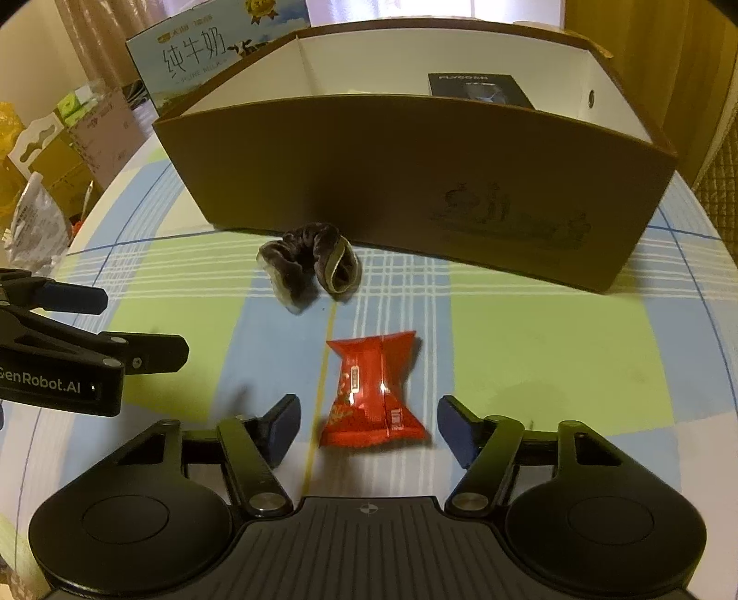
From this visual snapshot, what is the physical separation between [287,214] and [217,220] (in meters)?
0.083

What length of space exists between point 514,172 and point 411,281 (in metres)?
0.102

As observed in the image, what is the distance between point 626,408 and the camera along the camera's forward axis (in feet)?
0.521

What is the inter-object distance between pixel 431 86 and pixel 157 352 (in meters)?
0.273

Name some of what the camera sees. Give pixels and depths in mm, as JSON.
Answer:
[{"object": "red packet", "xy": [371, 393], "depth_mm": 163}, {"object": "checked cloth", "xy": [531, 342], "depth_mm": 193}, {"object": "brown box", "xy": [415, 185], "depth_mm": 185}, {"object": "scrunchie", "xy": [310, 264], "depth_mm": 223}]

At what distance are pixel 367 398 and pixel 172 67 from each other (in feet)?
1.689

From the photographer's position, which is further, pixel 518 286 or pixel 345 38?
pixel 345 38

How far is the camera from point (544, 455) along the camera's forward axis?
7.5 centimetres

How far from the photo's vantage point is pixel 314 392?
197 millimetres

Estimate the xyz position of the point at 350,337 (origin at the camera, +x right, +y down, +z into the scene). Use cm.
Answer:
(-1.2, 1.1, 21.3)

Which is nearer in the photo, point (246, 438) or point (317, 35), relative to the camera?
point (246, 438)

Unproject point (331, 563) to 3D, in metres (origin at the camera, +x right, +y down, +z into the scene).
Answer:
(-0.006, 0.037, 0.042)

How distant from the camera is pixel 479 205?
181 mm

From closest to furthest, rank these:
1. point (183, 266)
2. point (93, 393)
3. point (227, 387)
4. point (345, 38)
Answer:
point (93, 393), point (227, 387), point (183, 266), point (345, 38)

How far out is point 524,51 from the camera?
0.248 metres

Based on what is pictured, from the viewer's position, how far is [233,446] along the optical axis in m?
0.077

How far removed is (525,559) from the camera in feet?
0.131

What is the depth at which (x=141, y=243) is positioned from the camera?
30.4 centimetres
